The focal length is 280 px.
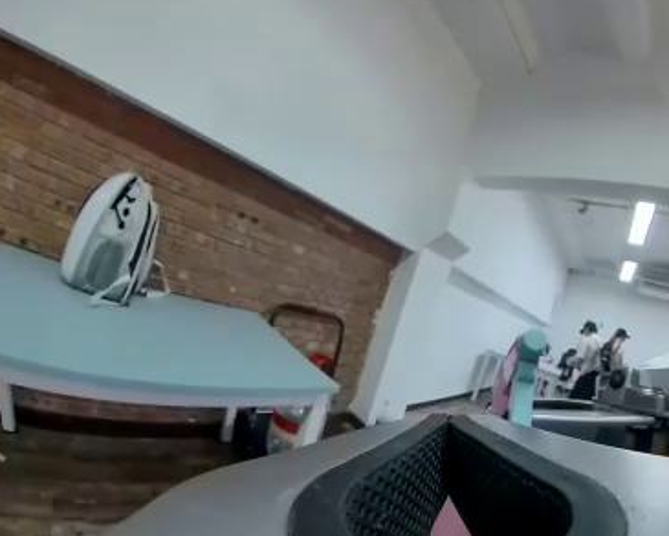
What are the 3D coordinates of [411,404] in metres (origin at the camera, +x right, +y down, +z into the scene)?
(0.694, 1.373, 2.513)

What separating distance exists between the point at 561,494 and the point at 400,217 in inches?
73.15

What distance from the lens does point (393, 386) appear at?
1994 millimetres

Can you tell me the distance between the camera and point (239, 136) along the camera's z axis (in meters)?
1.211

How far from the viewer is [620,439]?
92 millimetres

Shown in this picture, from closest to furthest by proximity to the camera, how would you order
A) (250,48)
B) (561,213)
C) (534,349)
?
(534,349)
(250,48)
(561,213)

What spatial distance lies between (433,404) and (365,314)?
5.380ft

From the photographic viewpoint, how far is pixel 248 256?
1482 mm

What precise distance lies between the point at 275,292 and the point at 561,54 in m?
2.742

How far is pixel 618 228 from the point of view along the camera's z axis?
2614mm

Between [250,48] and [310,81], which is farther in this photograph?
[310,81]

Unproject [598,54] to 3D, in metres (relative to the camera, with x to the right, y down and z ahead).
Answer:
(1.789, -1.732, 1.154)

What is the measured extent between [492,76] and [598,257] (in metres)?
4.427

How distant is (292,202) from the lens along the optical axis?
155.4 centimetres

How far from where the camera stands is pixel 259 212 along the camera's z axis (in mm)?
1472

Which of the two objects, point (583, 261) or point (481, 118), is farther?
point (583, 261)

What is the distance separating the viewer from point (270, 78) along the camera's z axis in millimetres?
1209

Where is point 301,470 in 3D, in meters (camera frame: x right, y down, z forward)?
(-0.013, 0.055, 0.070)

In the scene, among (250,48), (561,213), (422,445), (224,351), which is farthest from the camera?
(561,213)

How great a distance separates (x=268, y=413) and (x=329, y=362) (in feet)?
1.490

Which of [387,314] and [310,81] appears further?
[387,314]

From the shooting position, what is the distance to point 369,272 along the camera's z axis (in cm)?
195.7

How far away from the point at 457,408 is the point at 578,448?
345.0cm
